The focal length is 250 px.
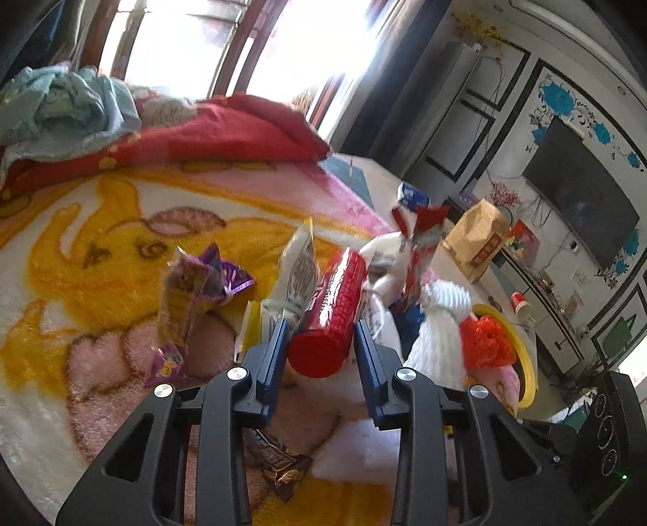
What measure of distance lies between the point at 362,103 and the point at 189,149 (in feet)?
5.502

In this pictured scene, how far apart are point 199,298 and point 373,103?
77.05 inches

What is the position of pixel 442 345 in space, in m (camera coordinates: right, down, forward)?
(0.067, 0.044, 0.122)

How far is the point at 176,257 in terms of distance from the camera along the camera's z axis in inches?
5.26

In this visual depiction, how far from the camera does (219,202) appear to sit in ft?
0.866

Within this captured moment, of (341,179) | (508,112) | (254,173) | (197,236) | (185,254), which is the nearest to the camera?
(185,254)

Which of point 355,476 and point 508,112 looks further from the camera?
point 508,112

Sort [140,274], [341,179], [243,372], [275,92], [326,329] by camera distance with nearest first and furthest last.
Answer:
[243,372], [326,329], [140,274], [341,179], [275,92]

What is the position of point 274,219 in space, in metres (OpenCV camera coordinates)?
(-0.056, -0.055, 0.286)

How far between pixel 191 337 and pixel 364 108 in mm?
1924

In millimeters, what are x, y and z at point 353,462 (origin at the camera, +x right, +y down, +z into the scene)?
(21, 131, 127)

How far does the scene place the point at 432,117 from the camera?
5.735 feet

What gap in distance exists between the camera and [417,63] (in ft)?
4.715

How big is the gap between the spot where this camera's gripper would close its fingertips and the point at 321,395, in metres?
0.062

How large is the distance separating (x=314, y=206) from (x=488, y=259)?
0.694 meters

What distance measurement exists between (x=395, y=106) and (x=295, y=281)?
2204 mm

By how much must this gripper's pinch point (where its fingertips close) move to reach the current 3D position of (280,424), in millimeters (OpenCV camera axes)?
(-26, 64, 1)

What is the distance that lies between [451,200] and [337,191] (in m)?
1.785

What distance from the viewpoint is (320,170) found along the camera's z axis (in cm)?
47.6

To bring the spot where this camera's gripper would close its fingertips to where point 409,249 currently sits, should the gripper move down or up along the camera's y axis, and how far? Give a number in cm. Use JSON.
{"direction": "up", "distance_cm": 4.7}

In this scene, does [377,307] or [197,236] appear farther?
[197,236]

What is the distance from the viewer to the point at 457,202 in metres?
1.850

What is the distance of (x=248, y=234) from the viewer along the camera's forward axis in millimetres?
246

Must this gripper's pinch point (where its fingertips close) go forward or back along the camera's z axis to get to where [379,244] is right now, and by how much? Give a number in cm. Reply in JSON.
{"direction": "forward", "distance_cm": 7.8}

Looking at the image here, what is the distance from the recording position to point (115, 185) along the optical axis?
0.671ft

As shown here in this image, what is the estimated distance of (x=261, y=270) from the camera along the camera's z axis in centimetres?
22.1

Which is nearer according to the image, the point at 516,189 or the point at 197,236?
the point at 197,236
